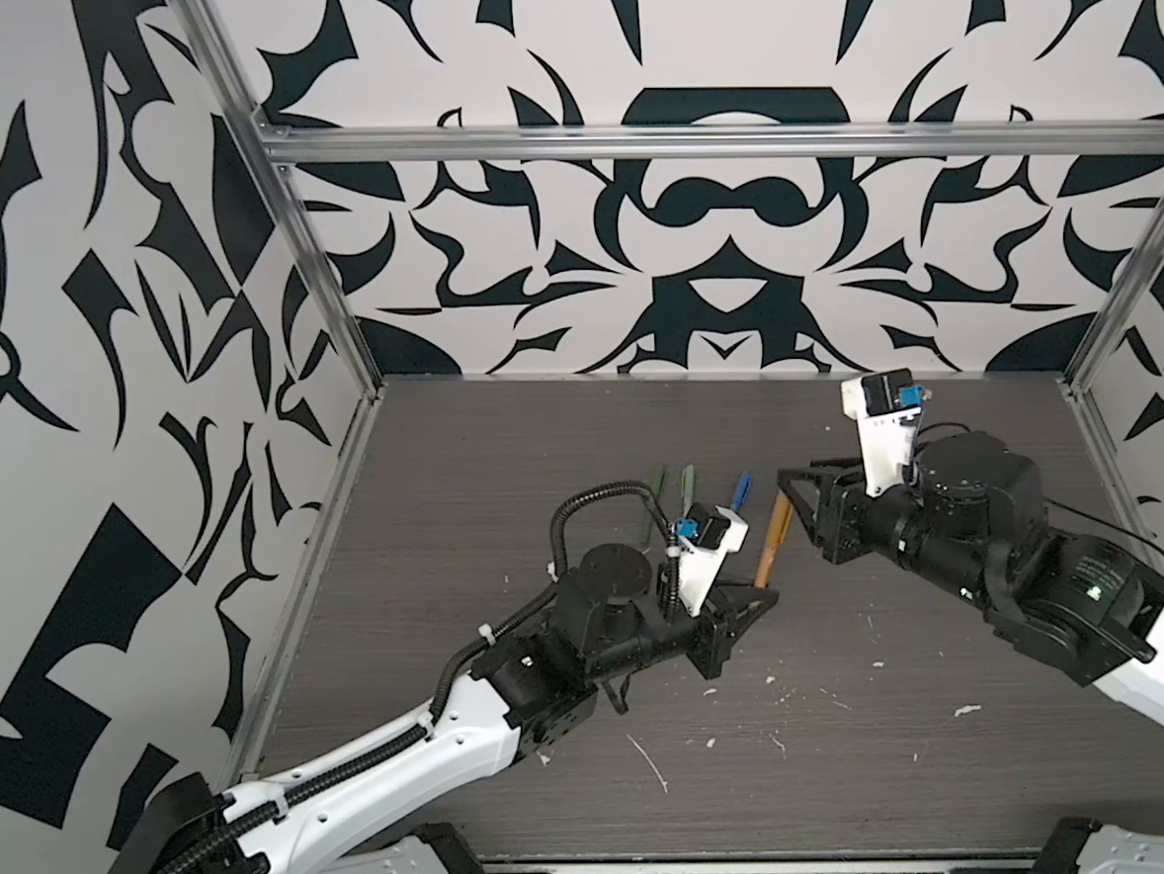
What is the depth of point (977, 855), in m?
0.799
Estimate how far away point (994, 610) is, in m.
0.481
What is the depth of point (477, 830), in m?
0.809
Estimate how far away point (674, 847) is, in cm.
79.6
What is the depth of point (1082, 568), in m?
0.469
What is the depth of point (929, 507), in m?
0.494
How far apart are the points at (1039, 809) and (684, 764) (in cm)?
38.9
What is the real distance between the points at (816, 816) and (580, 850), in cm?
25.5
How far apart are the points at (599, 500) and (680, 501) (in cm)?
57.2
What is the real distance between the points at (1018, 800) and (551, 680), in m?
0.570
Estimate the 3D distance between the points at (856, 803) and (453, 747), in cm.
49.8
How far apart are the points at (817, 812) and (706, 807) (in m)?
0.122
